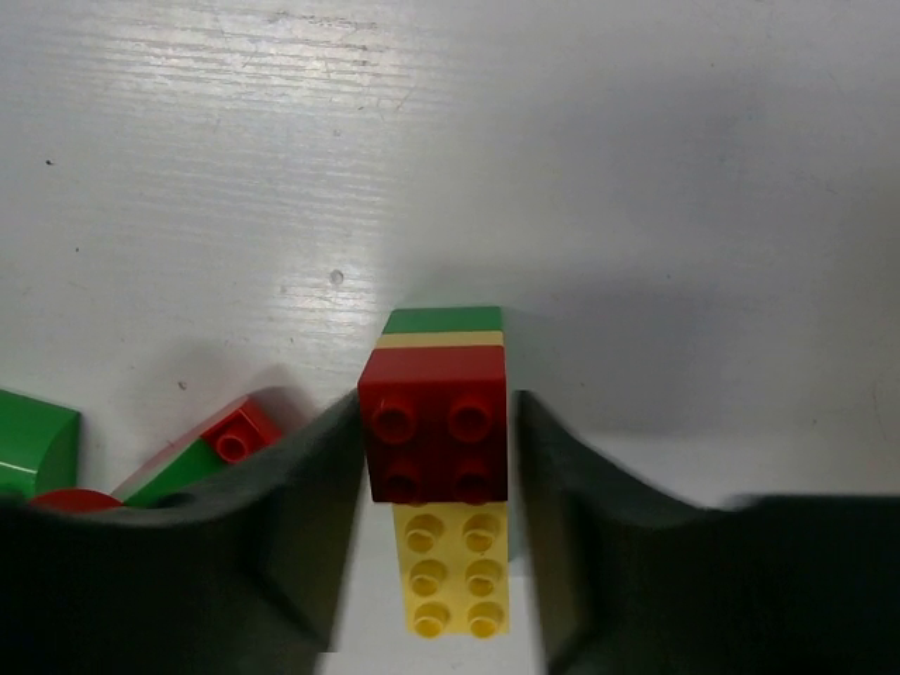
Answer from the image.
**Question:** Is the yellow brick located at (452, 544) located up or down from the small green brick located at (442, 319), as seen in the picture? Return JSON.
**Answer:** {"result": "down"}

**Question:** Is the red lego located at (432, 401) thinner than 2 in in width? Return JSON.
**Answer:** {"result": true}

**Question:** In the displayed image, does the yellow brick located at (452, 544) lie down or up relative to the red lego located at (432, 401)? Return JSON.
**Answer:** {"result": "down"}

